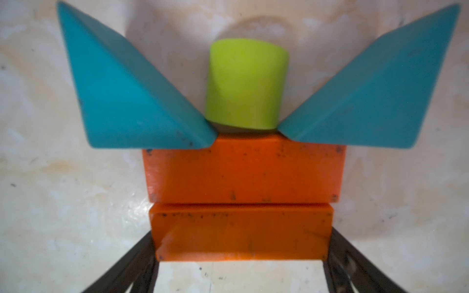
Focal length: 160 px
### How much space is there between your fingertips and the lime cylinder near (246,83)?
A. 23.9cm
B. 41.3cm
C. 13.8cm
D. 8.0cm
D.

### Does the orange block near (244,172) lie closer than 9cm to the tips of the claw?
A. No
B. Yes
B.

